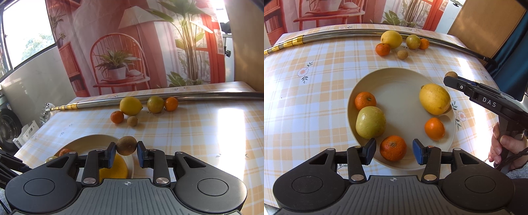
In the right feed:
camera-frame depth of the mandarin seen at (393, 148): 15.4 cm
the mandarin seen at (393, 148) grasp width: 3.7 cm
